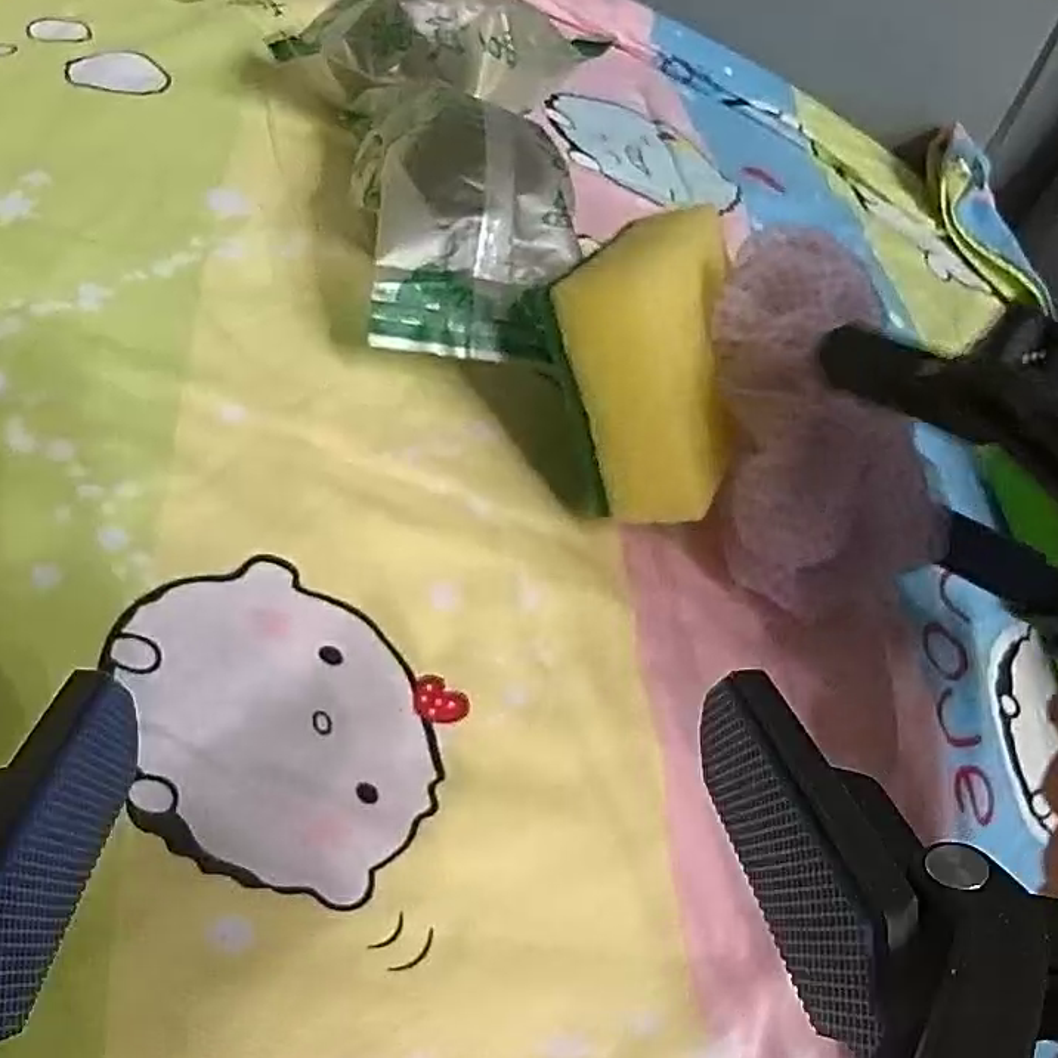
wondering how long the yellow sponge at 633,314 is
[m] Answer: 0.078m.
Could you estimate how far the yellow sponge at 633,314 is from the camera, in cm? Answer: 21.3cm.
